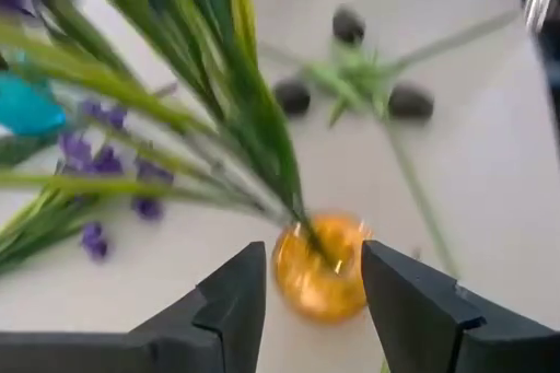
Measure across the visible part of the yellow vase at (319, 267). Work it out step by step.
Real size ≈ 6.7 cm
Opposite edges: (316, 321), (324, 213)
Apparent size = √((324 − 316)² + (321 − 213)²) = 108 px
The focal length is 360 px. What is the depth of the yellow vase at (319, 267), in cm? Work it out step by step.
Depth = focal length × real size ÷ apparent size = 360 × 6.7 ÷ 108 = 22.3 cm
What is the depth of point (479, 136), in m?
0.363
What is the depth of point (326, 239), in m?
0.213
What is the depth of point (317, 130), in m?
0.371
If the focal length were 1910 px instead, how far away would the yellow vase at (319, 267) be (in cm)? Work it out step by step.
Depth = focal length × real size ÷ apparent size = 1910 × 6.7 ÷ 108 = 118.5 cm
